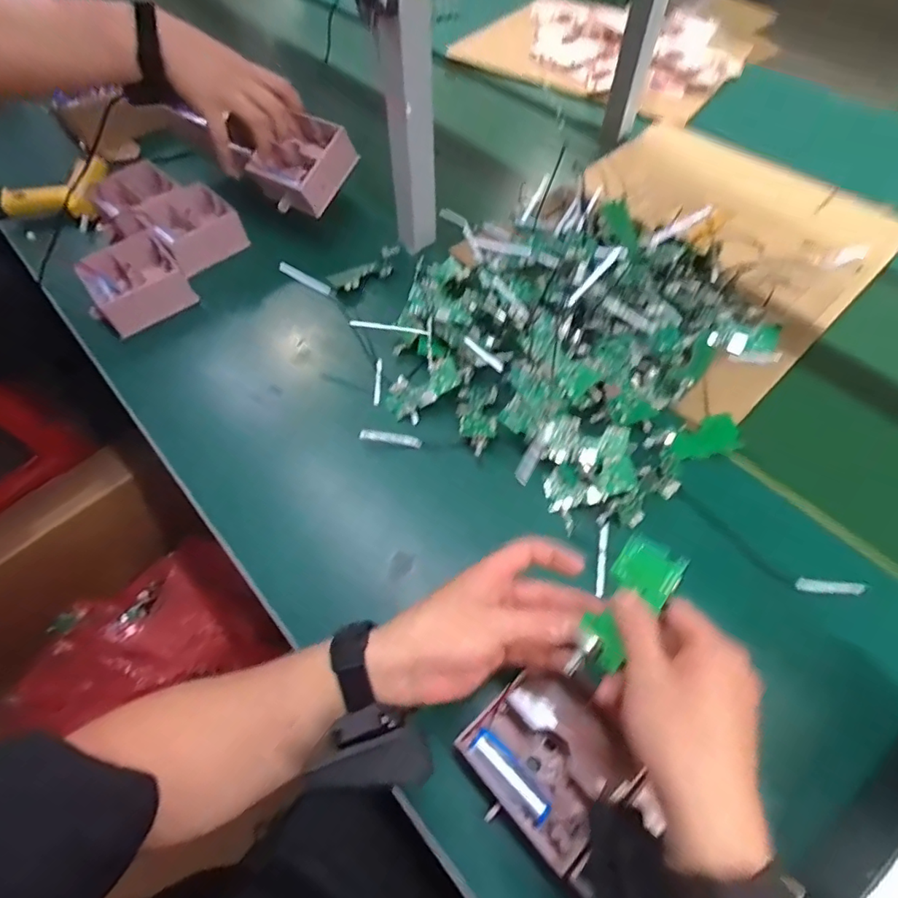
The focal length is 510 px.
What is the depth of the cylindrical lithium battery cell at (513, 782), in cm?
37.0
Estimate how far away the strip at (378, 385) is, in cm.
58.4
